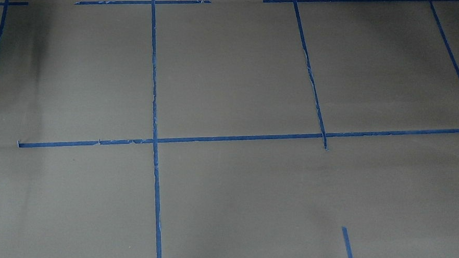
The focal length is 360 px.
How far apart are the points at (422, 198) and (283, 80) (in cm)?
40.7
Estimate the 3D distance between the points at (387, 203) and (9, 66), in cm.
94.2
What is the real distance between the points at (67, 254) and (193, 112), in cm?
40.9
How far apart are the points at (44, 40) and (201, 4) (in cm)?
43.2
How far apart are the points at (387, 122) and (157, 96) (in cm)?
56.6
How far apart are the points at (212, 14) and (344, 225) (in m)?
0.608
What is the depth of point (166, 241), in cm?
74.6
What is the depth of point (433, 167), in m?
0.835
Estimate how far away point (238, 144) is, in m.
0.840
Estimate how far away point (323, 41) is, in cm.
96.6
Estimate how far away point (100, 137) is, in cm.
83.1
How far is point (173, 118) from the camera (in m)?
0.858
